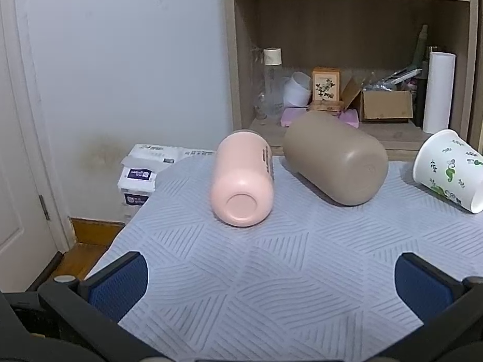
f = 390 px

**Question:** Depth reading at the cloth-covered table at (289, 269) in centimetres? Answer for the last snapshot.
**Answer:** 30.3 cm.

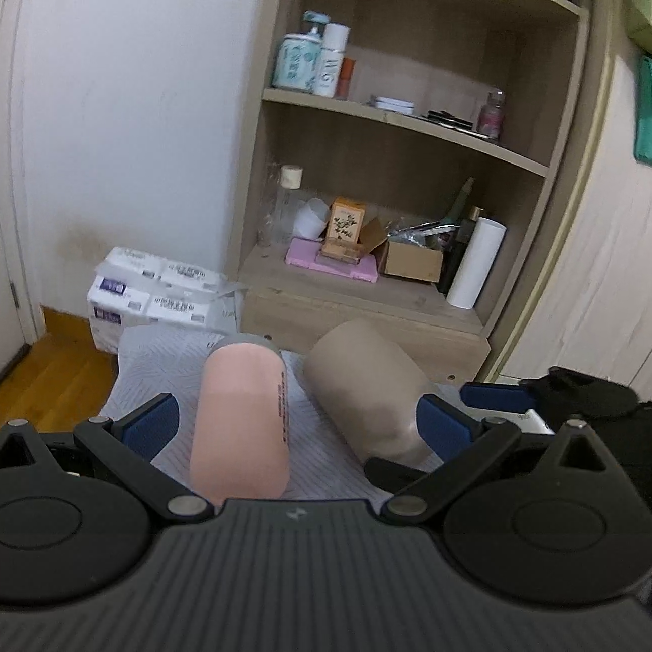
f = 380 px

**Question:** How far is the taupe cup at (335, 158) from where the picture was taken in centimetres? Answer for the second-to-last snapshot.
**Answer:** 36.8 cm.

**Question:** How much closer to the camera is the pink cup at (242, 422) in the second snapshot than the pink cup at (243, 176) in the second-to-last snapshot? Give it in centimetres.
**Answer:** 14.0 cm.

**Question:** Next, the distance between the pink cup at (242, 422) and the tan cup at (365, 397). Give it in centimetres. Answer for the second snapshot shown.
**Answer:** 8.4 cm.

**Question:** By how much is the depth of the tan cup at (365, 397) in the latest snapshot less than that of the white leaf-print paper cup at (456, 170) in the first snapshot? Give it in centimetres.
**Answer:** 11.9 cm.

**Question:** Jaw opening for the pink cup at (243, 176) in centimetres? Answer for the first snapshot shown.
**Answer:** 5.7 cm.

